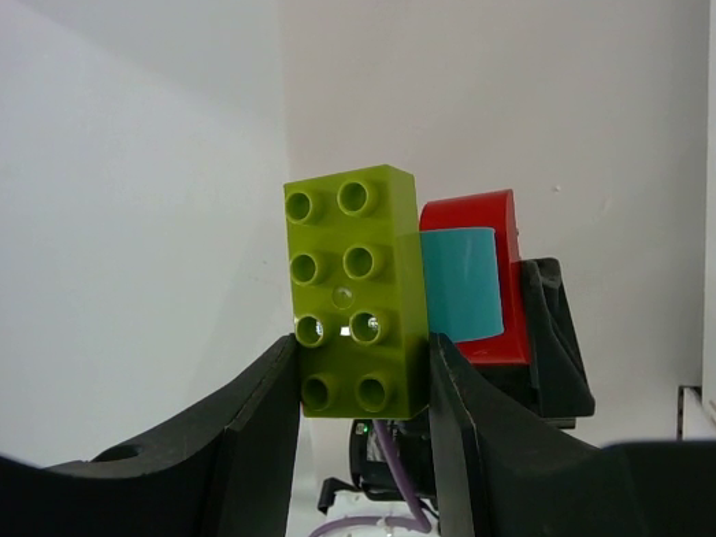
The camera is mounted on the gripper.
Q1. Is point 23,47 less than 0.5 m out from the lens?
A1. No

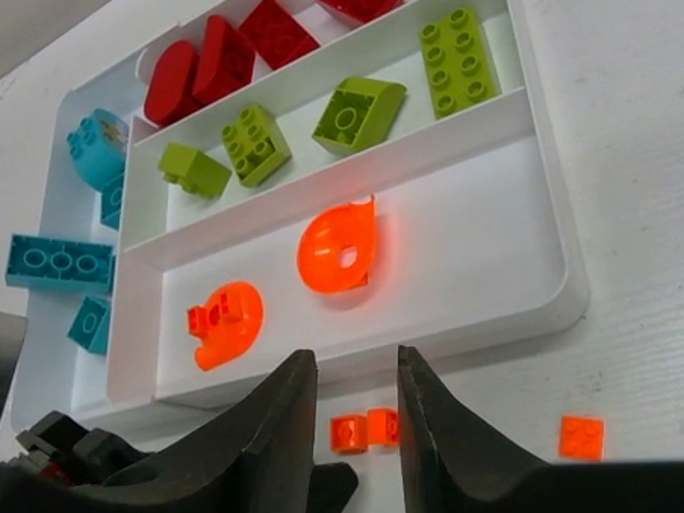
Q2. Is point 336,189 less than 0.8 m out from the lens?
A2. Yes

